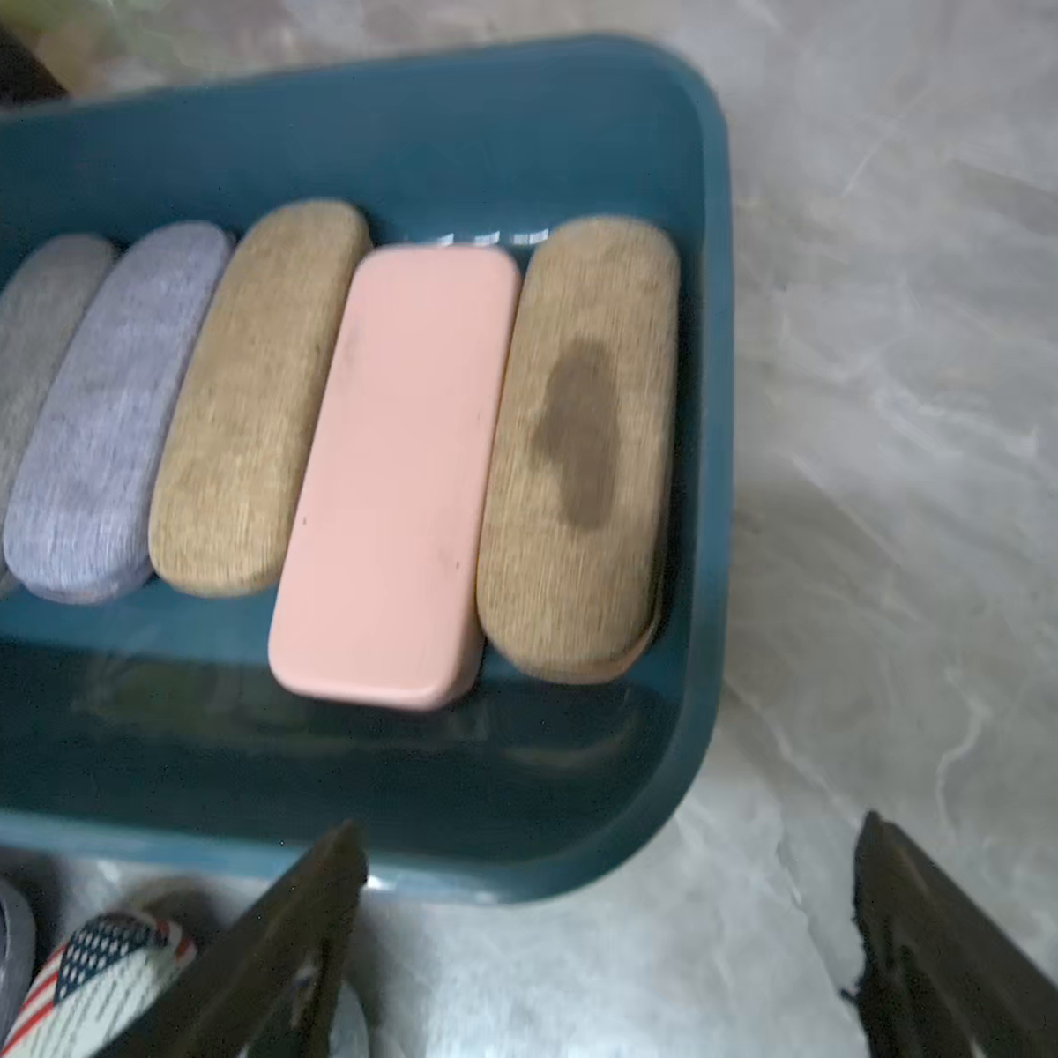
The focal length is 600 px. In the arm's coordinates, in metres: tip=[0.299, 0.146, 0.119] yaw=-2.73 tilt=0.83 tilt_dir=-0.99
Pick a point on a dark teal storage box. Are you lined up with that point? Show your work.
Dark teal storage box: pixel (17, 721)
Going straight down, the gripper lands at: (626, 839)
Gap right in the image ≈ -0.255 m
Gap up in the image ≈ 0.025 m
Image right, in the arm's axes = (cos(yaw), sin(yaw)) = (cos(-2.73), sin(-2.73)) = (-0.916, -0.400)
Image up, in the arm's axes = (-sin(yaw), cos(yaw)) = (0.400, -0.916)
Move = gap right * image right + gap up * image up = -0.255 * (-0.916, -0.400) + 0.025 * (0.400, -0.916) = (0.244, 0.079) m
New position = tip + move = (0.299, 0.146) + (0.244, 0.079) = (0.543, 0.225) m
Distance to move = sqrt(0.244^2 + 0.079^2) = 0.256 m
Lined up (within 0.02 m)? 0.256 >= 0.02, so no
